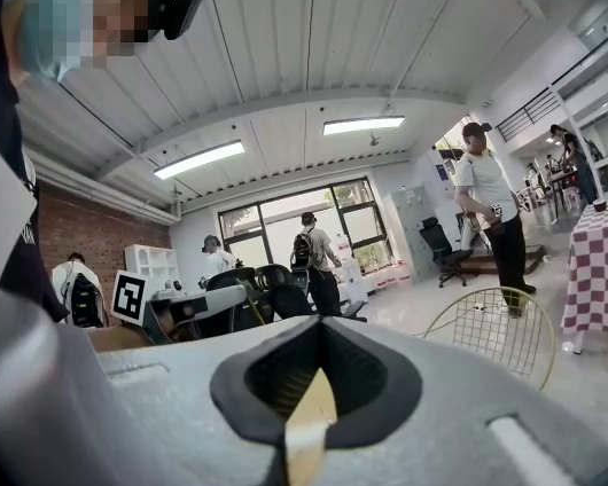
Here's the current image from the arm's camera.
**what's the gap in depth from the surface at (185,154) to the surface at (311,178)
[A] 77 centimeters
[B] 153 centimeters**
B

**camera to the surface at (271,250) distance pls
[A] 220 centimeters
[B] 386 centimeters
[C] 1184 centimeters
[D] 676 centimeters**
B

**Which one's further back, the surface at (412,204) or the surface at (350,94)?
[A] the surface at (350,94)
[B] the surface at (412,204)**
B

**Find the depth of the surface at (403,281).
[A] 600 centimeters
[B] 309 centimeters
[C] 1163 centimeters
[D] 160 centimeters**
B

**Range to the surface at (357,217)?
[A] 390 centimeters
[B] 242 centimeters**
A

